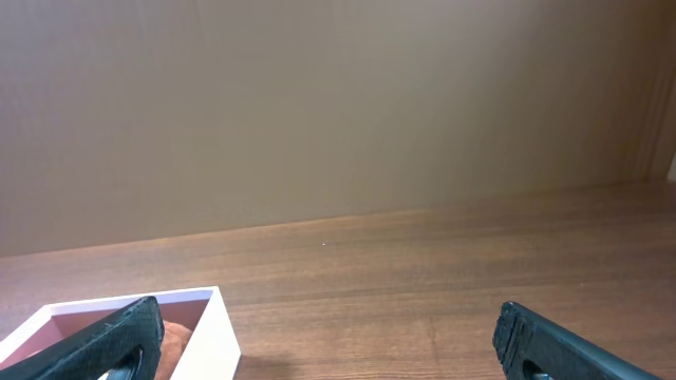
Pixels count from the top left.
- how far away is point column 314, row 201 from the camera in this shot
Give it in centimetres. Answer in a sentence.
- Relative to the camera, point column 314, row 201 sits at a depth of 64.6 centimetres.
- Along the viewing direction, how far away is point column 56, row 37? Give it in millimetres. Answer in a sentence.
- The camera is separated from point column 56, row 37 by 545 millimetres.
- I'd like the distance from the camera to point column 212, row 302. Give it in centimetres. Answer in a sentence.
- The depth of point column 212, row 302 is 31.8 centimetres.
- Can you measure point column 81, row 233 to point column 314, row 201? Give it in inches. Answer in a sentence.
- The distance from point column 81, row 233 to point column 314, row 201 is 18.9 inches.
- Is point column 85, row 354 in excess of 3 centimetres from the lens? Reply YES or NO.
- YES
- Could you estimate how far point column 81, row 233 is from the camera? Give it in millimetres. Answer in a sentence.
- In camera coordinates, point column 81, row 233 has a depth of 687 millimetres.
